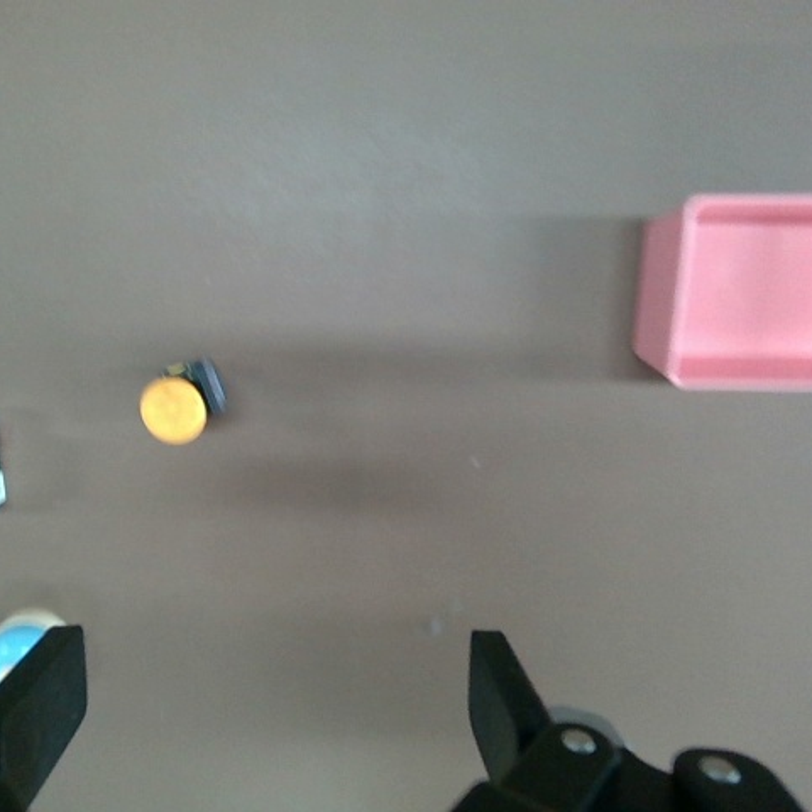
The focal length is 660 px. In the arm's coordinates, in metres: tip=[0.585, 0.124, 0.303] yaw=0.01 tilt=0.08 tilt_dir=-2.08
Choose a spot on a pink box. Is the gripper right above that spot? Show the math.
Pink box: pixel (753, 278)
Going straight down, the gripper lands at: (325, 411)
Gap right in the picture ≈ 0.291 m
Gap up in the picture ≈ 0.091 m
Picture right, in the arm's axes = (cos(yaw), sin(yaw)) = (cos(0.01), sin(0.01)) = (1.000, 0.010)
Picture up, in the arm's axes = (-sin(yaw), cos(yaw)) = (-0.010, 1.000)
Move = gap right · picture right + gap up · picture up = 0.291 · (1.000, 0.010) + 0.091 · (-0.010, 1.000) = (0.290, 0.094) m
New position = tip + move = (0.585, 0.124) + (0.290, 0.094) = (0.875, 0.218) m
Distance to move = √(0.290² + 0.094²) = 0.305 m
Lined up (within 0.02 m)? 0.305 ≥ 0.02, so no
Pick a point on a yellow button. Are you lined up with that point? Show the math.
Yellow button: pixel (171, 405)
Going straight down, the gripper lands at: (325, 411)
Gap right in the picture ≈ -0.089 m
Gap up in the picture ≈ 0.021 m
Picture right, in the arm's axes = (cos(yaw), sin(yaw)) = (cos(0.01), sin(0.01)) = (1.000, 0.010)
Picture up, in the arm's axes = (-sin(yaw), cos(yaw)) = (-0.010, 1.000)
Move = gap right · picture right + gap up · picture up = -0.089 · (1.000, 0.010) + 0.021 · (-0.010, 1.000) = (-0.089, 0.020) m
New position = tip + move = (0.585, 0.124) + (-0.089, 0.020) = (0.496, 0.144) m
Distance to move = √((-0.089)² + 0.020²) = 0.091 m
Lined up (within 0.02 m)? 0.091 ≥ 0.02, so no
